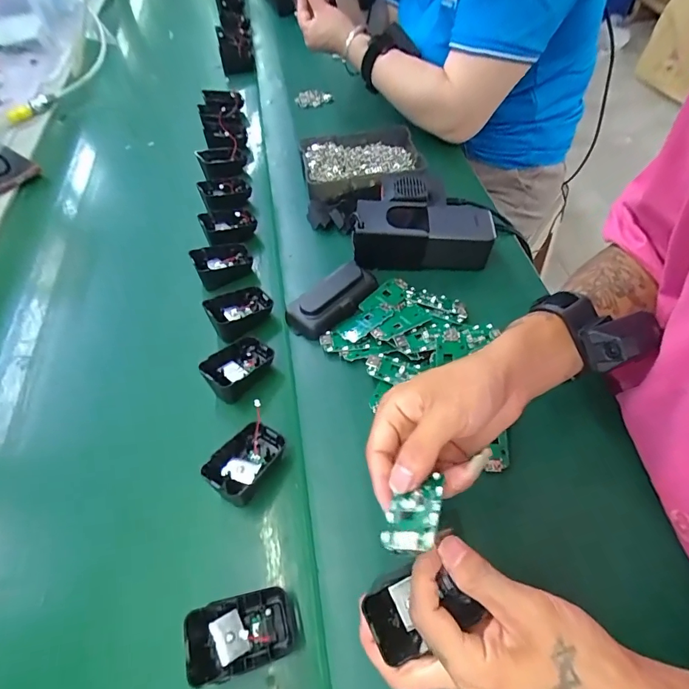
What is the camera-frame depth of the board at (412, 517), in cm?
24.9
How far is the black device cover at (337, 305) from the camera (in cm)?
45.4
